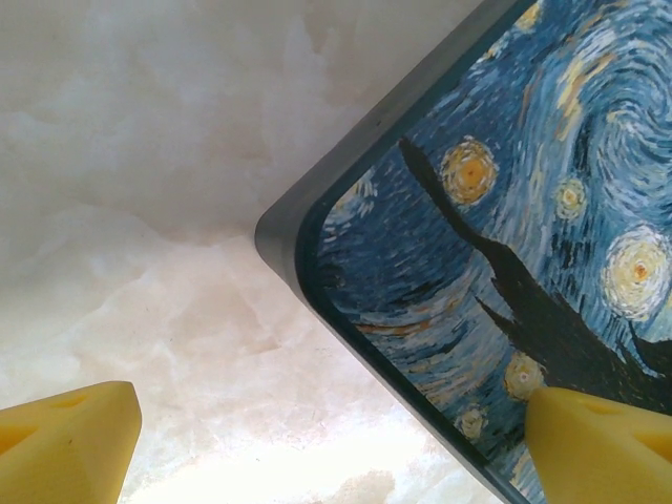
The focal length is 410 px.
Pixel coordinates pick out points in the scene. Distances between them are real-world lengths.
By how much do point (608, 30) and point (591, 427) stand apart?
82 mm

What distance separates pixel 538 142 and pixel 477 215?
2.1 cm

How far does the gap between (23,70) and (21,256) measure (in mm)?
55

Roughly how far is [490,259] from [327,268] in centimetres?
3.5

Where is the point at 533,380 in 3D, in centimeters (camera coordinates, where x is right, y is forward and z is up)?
(4.5, 9.1, -2.8)

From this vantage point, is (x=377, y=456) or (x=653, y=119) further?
(x=377, y=456)

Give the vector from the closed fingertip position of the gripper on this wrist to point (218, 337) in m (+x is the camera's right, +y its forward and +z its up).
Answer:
(-0.039, 0.049, 0.006)

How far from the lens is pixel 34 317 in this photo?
12.5 cm

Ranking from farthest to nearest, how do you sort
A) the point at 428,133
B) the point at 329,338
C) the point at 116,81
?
1. the point at 329,338
2. the point at 116,81
3. the point at 428,133

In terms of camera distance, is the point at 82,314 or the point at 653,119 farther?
the point at 82,314

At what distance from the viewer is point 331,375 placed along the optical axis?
0.157 metres

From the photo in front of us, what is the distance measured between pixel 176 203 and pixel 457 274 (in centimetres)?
9.4

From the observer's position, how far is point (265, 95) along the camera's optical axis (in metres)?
0.141

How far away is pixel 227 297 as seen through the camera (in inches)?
5.62

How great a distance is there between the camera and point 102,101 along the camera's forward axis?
126mm

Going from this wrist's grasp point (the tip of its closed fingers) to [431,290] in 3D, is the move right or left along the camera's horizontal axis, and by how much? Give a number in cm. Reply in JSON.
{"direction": "right", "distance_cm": 1.9}

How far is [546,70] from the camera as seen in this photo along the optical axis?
0.084 metres

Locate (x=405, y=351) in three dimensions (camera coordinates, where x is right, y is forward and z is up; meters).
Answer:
(0.015, 0.080, -0.019)

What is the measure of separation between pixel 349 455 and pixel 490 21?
151mm

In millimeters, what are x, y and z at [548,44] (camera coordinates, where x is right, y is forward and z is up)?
(45, 84, 43)

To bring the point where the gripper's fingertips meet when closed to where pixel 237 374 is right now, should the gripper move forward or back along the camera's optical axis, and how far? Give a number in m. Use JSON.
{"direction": "forward", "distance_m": 0.052}

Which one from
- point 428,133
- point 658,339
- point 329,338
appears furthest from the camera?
point 329,338

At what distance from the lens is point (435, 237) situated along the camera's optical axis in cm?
8.0

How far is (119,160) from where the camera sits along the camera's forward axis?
0.423ft

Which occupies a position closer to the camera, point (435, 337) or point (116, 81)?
point (435, 337)

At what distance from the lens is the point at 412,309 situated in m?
0.080

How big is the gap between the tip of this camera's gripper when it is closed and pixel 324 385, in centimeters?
6.5
